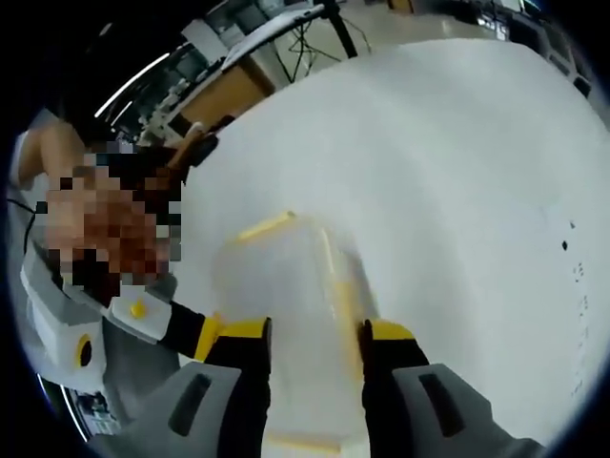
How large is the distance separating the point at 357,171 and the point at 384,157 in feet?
0.117

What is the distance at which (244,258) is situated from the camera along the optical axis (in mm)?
251

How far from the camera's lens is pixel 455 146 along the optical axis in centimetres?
17.5

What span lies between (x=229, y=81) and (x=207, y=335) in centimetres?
191.3

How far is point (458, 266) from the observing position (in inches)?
5.63

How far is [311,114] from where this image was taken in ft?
0.970

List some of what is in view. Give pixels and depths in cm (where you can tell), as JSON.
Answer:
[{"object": "container", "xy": [287, 286], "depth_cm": 21.2}, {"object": "far-end latch", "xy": [267, 226]}]

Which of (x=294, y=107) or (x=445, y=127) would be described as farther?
(x=294, y=107)

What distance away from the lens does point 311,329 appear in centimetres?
18.2

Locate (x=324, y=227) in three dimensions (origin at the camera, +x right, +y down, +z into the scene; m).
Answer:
(0.012, -0.005, 0.214)

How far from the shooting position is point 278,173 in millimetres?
275

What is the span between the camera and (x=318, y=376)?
16.4 centimetres

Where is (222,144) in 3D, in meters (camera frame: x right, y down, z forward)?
(-0.208, -0.200, 0.400)

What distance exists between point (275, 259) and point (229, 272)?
8.1 centimetres

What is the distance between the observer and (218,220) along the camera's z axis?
302 millimetres

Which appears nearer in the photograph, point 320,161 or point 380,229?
point 380,229

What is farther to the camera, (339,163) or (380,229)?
(339,163)

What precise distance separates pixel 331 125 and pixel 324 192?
11.6 cm
